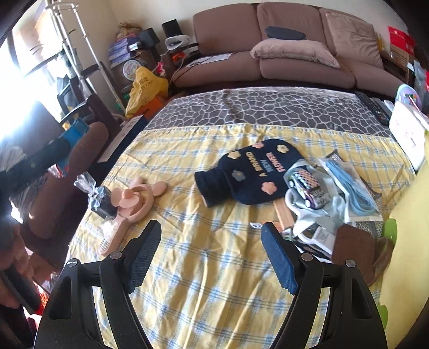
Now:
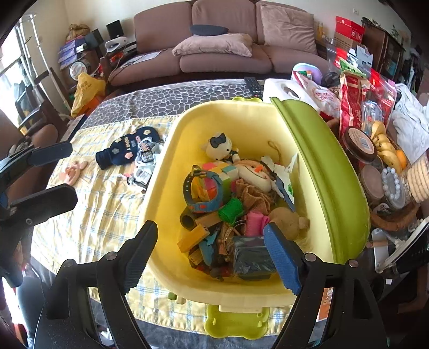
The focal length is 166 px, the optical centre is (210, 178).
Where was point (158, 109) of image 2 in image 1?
[277, 116]
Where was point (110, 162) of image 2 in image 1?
[229, 196]
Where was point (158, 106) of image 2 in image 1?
[275, 112]
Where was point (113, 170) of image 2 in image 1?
[232, 210]
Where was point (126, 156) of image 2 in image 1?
[264, 188]
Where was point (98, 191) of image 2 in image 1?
[205, 250]
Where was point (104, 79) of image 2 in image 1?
[166, 79]
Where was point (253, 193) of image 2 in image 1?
out of view
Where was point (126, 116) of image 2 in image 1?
[227, 119]
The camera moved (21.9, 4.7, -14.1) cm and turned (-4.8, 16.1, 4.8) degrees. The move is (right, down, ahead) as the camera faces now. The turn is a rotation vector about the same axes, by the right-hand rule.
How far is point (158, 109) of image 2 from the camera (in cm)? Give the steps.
In image 1: (277, 116)
Lens distortion: too large to triangulate
Estimated depth ≈ 50.6 cm
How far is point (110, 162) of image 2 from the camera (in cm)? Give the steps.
In image 1: (229, 196)
Lens distortion: too large to triangulate
Estimated depth ≈ 37.2 cm
